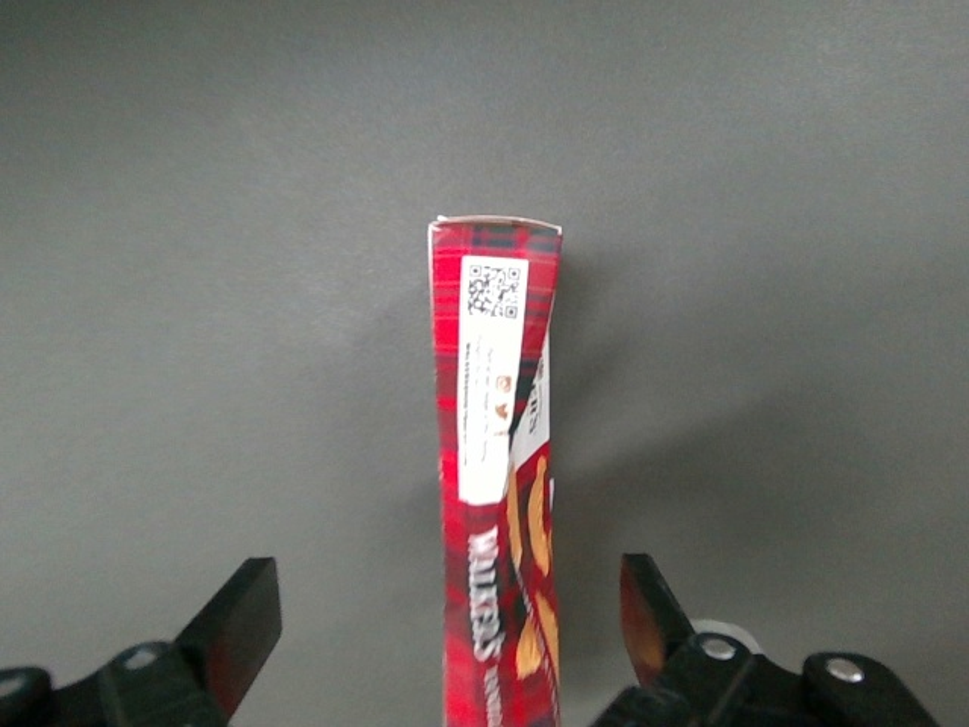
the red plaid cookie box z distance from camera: 170 millimetres
